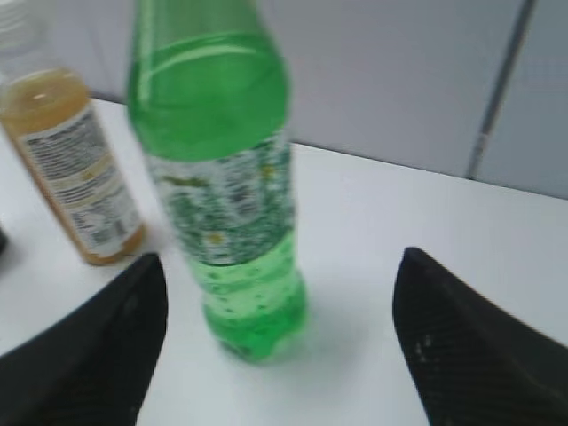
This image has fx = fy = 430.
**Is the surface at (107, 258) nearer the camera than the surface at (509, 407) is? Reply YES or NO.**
NO

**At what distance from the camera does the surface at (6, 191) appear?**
39.9 centimeters

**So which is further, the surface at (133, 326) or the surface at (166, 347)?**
The surface at (166, 347)

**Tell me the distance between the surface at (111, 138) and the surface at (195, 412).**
29.6 centimeters

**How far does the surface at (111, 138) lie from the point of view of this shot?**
44.0 centimeters

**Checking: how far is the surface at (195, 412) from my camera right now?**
23.8 centimeters

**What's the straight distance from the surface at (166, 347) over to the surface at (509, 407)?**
23.3 centimeters

